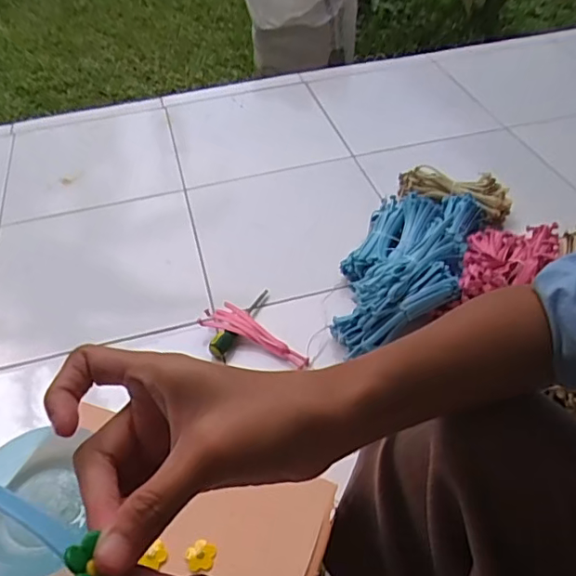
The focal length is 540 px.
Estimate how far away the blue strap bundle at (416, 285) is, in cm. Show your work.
Endpoints: (412, 193), (357, 356)
Physical size: about 30.4 cm
Apparent size = sqrt((412 - 357)^2 + (356 - 193)^2) = 172 px
Depth = focal length * physical size / apparent size = 540 * 30.4 / 172 = 95.4 cm
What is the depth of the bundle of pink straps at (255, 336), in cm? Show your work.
Endpoints: (205, 314), (308, 361)
Physical size: about 18.9 cm
Apparent size = sqrt((308 - 205)^2 + (361 - 314)^2) = 113 px
Depth = focal length * physical size / apparent size = 540 * 18.9 / 113 = 90.3 cm
